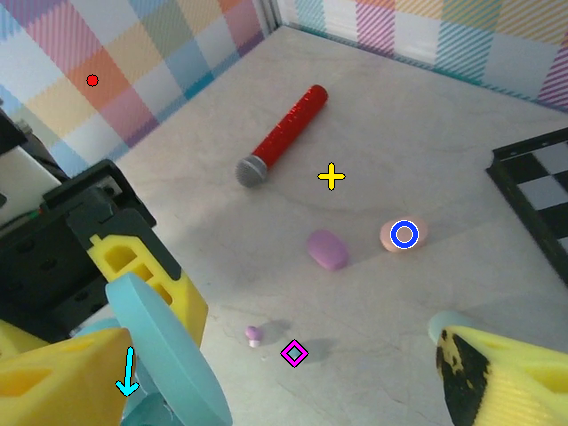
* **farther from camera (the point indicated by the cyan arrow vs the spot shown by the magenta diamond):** the spot shown by the magenta diamond
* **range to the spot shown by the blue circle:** 45 centimeters
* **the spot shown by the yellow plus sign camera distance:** 55 centimeters
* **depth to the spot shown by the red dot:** 66 centimeters
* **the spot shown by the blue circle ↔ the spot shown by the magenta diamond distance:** 20 centimeters
